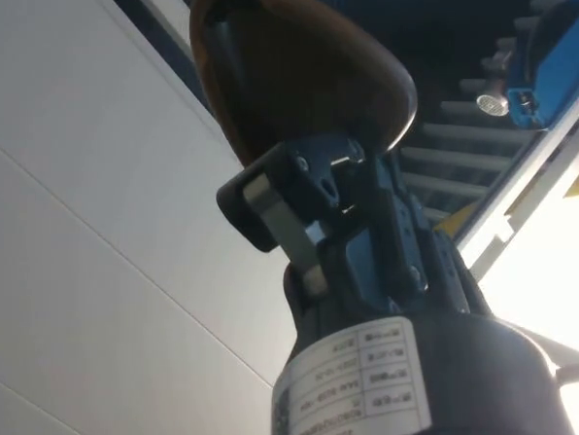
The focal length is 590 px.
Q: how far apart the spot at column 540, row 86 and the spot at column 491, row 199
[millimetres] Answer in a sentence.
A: The spot at column 491, row 199 lies at a distance from the spot at column 540, row 86 of about 611 millimetres.
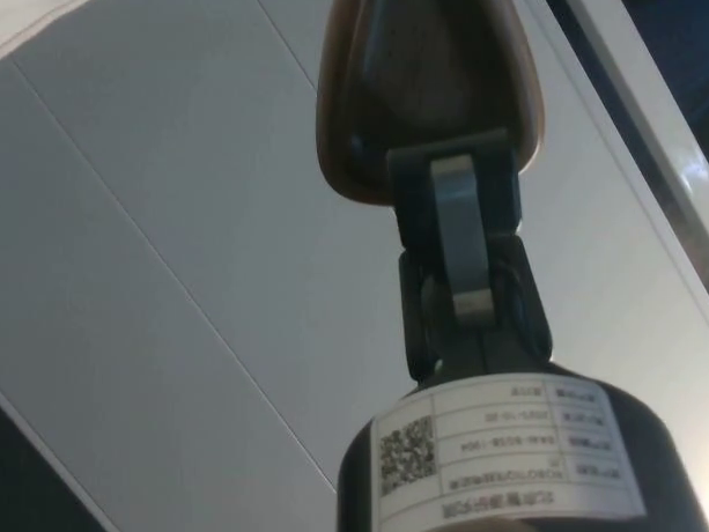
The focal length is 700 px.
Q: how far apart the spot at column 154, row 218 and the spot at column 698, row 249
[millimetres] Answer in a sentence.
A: The spot at column 698, row 249 lies at a distance from the spot at column 154, row 218 of about 1291 millimetres.
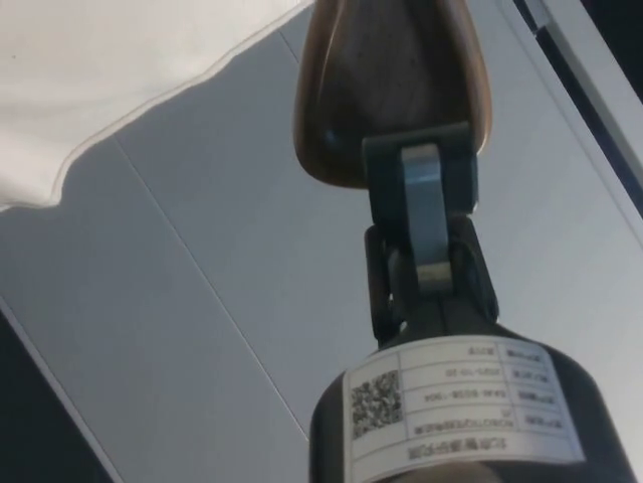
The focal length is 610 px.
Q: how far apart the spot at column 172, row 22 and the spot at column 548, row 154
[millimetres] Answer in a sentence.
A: The spot at column 548, row 154 lies at a distance from the spot at column 172, row 22 of about 806 millimetres.
